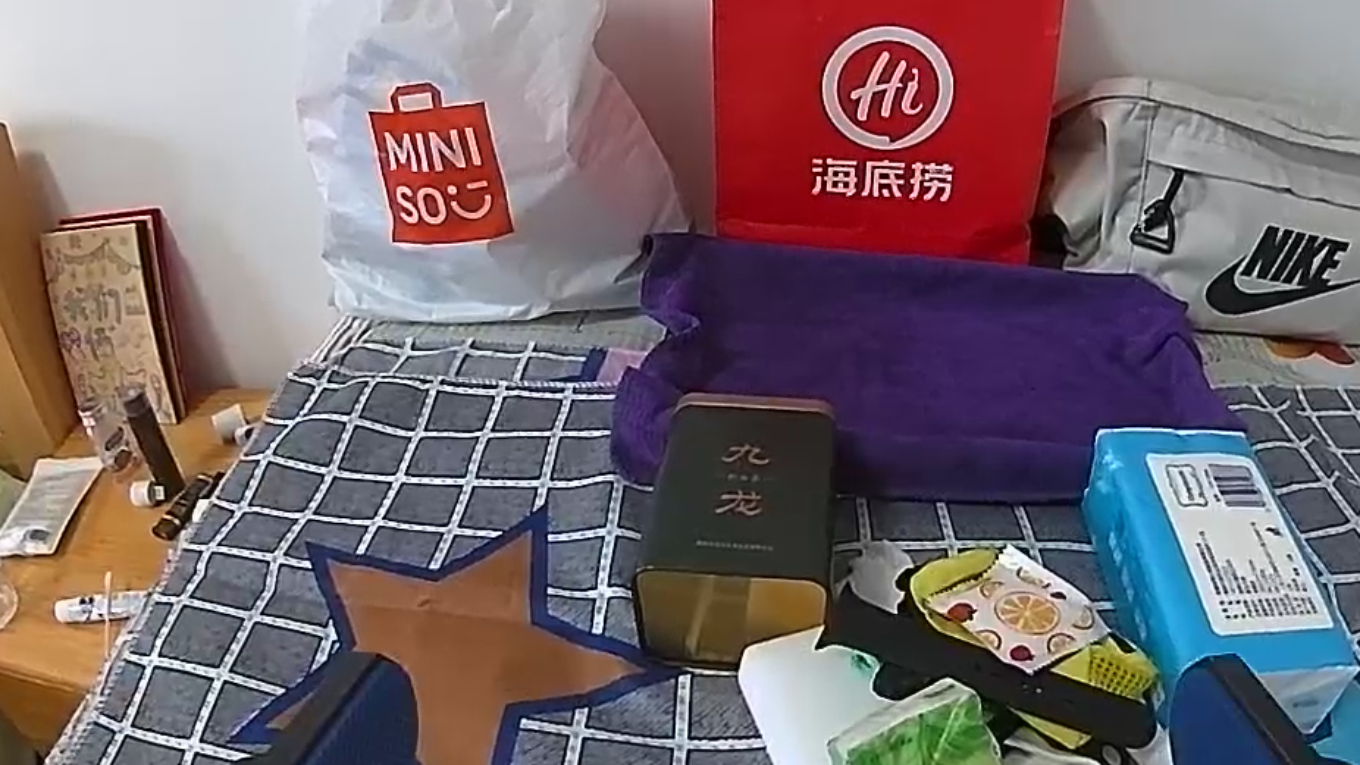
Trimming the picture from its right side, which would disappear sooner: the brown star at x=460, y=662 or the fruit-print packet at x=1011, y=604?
the fruit-print packet

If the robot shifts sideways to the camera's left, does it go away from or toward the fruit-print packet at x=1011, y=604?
away from

